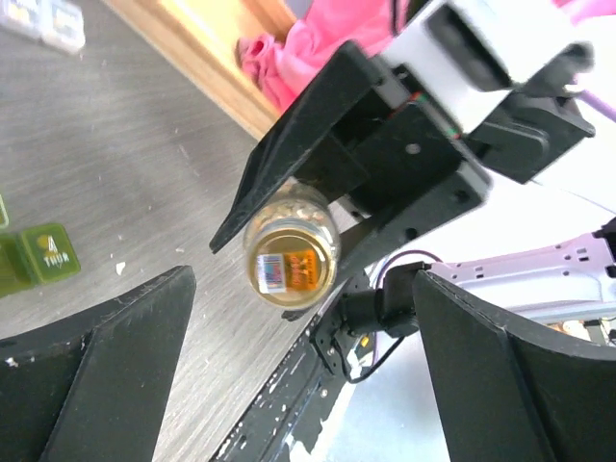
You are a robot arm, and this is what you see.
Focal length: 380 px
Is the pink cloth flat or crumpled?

The pink cloth is crumpled.

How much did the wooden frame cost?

I can't tell what the wooden frame cost from a photo.

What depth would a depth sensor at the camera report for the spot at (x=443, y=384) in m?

The spot at (x=443, y=384) has a depth from the camera of 0.117 metres.

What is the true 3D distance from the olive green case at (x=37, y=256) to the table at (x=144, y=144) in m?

The vector from the olive green case at (x=37, y=256) to the table at (x=144, y=144) has a length of 0.163 metres.

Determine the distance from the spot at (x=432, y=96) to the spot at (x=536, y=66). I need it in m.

As the crow flies, the spot at (x=432, y=96) to the spot at (x=536, y=66) is 0.054 metres.

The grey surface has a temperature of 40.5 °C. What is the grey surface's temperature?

The grey surface's temperature is 40.5 °C.

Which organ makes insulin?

Insulin is made by the pancreas.

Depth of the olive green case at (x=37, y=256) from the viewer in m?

The camera is separated from the olive green case at (x=37, y=256) by 0.256 metres.

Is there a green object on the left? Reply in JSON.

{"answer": "yes"}

